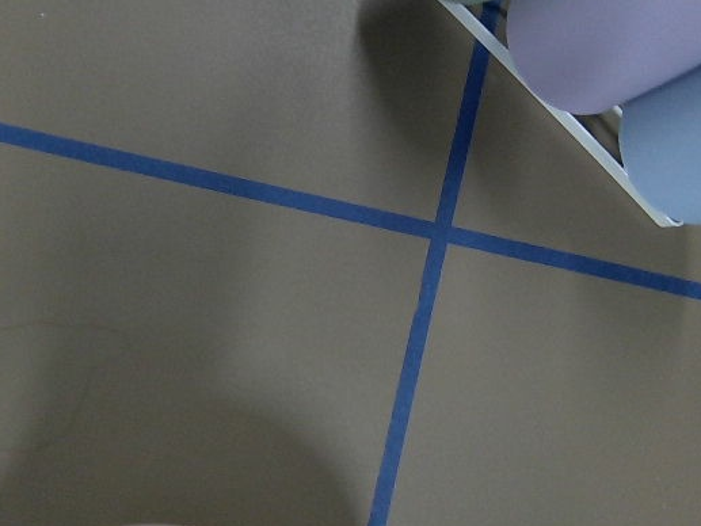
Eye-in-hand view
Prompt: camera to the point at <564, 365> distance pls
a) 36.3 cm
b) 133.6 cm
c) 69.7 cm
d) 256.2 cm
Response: a

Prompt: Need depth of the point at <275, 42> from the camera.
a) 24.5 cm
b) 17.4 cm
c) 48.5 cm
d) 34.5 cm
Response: d

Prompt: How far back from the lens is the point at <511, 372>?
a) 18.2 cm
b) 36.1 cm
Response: b

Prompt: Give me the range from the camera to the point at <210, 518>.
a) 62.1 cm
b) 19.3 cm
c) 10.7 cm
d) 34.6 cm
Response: d

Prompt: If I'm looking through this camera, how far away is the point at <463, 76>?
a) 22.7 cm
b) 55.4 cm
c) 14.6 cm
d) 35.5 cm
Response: d

